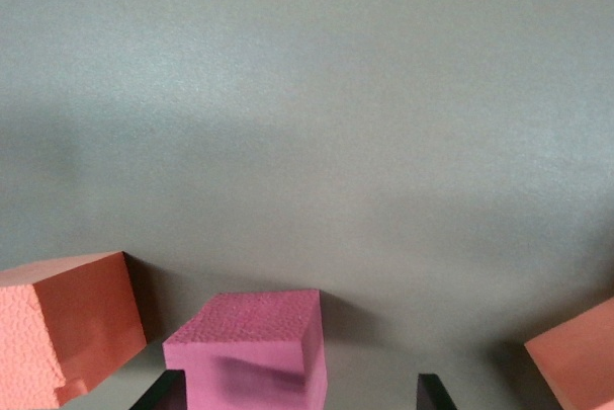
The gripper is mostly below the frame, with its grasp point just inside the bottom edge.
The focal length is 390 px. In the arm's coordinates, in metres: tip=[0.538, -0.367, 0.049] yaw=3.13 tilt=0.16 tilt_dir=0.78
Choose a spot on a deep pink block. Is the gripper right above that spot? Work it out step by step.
Deep pink block: at (250, 351)
Where the gripper would land: (302, 393)
Error right in the image ≈ -0.020 m
Error up in the image ≈ 0.020 m
Image right, in the arm's axes = (cos(yaw), sin(yaw)) = (cos(3.13), sin(3.13)) = (-1.000, 0.012)
Image up, in the arm's axes = (-sin(yaw), cos(yaw)) = (-0.012, -1.000)
Move = error right × image right + error up × image up = -0.020 × (-1.000, 0.012) + 0.020 × (-0.012, -1.000) = (0.020, -0.020) m
Goal = tip + move = (0.538, -0.367) + (0.020, -0.020) = (0.558, -0.387) m
Length of the move = √(0.020² + (-0.020)²) = 0.028 m
Lined up (within 0.02 m)? 0.028 ≥ 0.02, so no
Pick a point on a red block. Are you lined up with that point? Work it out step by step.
Red block: at (71, 326)
Where the gripper would land: (302, 393)
Error right in the image ≈ -0.108 m
Error up in the image ≈ 0.024 m
Image right, in the arm's axes = (cos(yaw), sin(yaw)) = (cos(3.13), sin(3.13)) = (-1.000, 0.012)
Image up, in the arm's axes = (-sin(yaw), cos(yaw)) = (-0.012, -1.000)
Move = error right × image right + error up × image up = -0.108 × (-1.000, 0.012) + 0.024 × (-0.012, -1.000) = (0.108, -0.025) m
Goal = tip + move = (0.538, -0.367) + (0.108, -0.025) = (0.646, -0.392) m
Length of the move = √(0.108² + (-0.025)²) = 0.111 m
Lined up (within 0.02 m)? 0.111 ≥ 0.02, so no
